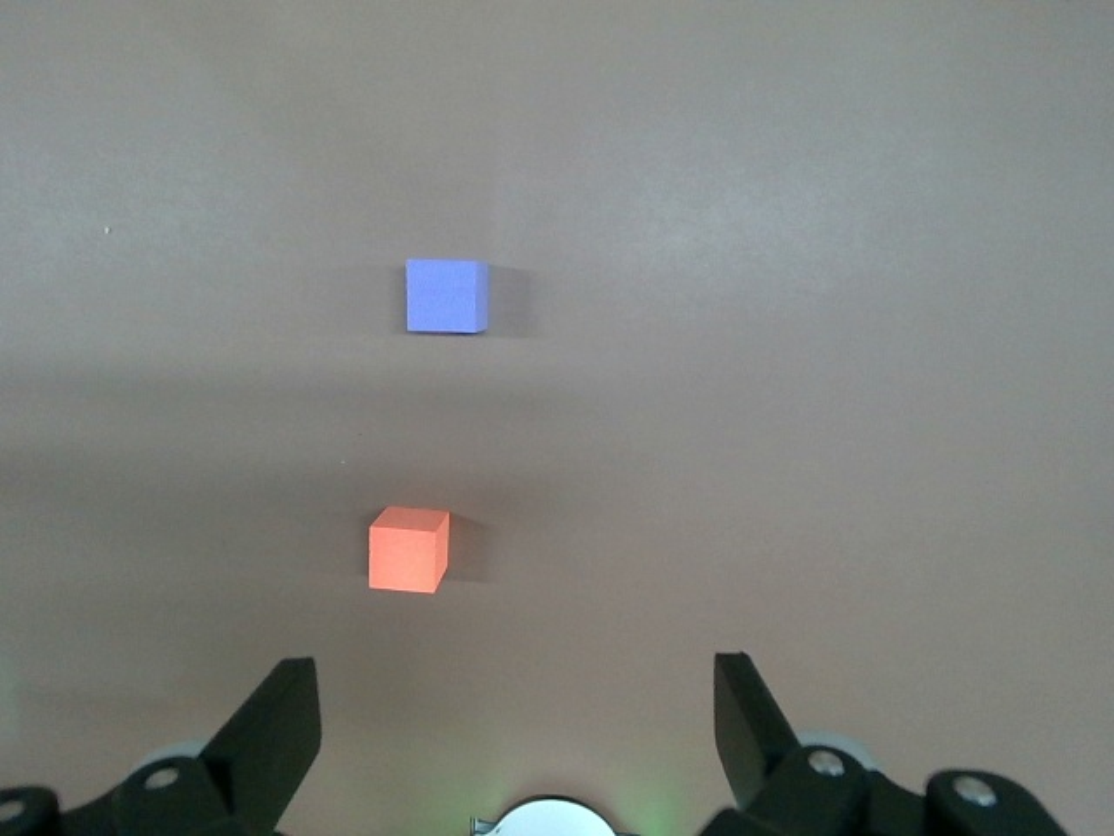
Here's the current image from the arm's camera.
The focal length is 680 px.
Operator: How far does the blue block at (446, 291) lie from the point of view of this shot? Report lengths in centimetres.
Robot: 56.1 cm
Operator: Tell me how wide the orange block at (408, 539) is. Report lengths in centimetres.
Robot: 7.0 cm
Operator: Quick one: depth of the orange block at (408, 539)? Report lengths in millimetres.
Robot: 614 mm
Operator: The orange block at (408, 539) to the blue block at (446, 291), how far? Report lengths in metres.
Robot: 0.226 m
